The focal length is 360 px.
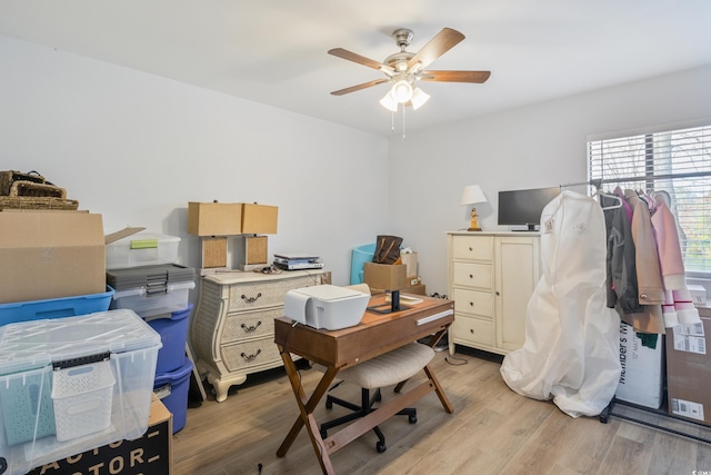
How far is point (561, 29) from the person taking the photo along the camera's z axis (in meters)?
2.12

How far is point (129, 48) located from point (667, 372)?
4186 millimetres

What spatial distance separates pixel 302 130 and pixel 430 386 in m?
2.71

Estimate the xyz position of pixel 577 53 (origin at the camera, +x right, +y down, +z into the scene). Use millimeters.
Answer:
(1502, -1242, 2424)

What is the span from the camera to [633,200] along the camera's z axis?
92.0 inches

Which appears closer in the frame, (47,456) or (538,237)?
(47,456)

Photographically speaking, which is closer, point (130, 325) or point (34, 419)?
point (34, 419)

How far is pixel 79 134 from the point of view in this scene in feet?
8.03

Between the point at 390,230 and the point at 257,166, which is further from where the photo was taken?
the point at 390,230

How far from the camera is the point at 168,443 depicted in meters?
1.18

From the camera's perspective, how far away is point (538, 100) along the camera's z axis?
11.0 ft

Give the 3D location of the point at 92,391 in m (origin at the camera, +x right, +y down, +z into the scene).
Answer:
(-0.74, 0.43, 1.01)

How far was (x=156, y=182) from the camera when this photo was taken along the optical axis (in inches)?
110

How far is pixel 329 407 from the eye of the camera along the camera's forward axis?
2521 mm

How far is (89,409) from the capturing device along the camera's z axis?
1.02 metres

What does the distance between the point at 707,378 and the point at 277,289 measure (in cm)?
298

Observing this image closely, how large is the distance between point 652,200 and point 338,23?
228 cm

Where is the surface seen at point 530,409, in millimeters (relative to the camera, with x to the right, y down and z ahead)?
(1225, 1206, 2504)

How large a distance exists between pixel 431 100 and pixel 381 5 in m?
1.55

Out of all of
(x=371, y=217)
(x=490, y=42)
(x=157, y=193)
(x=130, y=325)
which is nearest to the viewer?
(x=130, y=325)

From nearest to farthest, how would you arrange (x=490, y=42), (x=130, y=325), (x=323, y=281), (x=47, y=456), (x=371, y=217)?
(x=47, y=456) < (x=130, y=325) < (x=490, y=42) < (x=323, y=281) < (x=371, y=217)

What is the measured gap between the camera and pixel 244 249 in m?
3.11

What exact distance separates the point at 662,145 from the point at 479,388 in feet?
7.91
